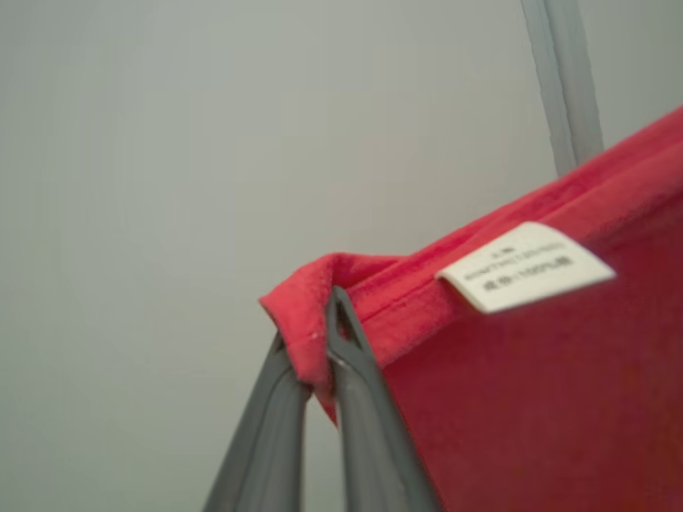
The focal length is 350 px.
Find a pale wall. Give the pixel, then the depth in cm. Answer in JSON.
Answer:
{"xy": [85, 178], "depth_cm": 39.3}

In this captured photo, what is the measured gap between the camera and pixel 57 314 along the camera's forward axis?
1.358ft

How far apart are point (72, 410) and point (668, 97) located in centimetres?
89.3

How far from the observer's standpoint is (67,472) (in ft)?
1.46

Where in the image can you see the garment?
[583, 370]

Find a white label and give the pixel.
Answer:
(526,265)

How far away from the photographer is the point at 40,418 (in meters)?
0.43

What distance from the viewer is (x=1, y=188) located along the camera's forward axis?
1.246 ft

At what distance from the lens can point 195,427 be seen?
456mm

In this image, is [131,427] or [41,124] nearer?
[41,124]

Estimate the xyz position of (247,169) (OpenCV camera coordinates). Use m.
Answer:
(-0.112, -0.104, 0.418)

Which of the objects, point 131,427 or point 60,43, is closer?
point 60,43

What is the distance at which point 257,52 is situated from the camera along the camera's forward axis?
0.40 meters

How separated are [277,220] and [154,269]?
0.538ft

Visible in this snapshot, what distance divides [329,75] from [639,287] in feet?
1.21

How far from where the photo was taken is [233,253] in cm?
43.1

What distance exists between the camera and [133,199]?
1.332 ft

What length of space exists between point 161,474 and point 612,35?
32.87 inches

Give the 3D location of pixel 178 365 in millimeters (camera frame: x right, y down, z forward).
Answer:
(-213, 143, 442)
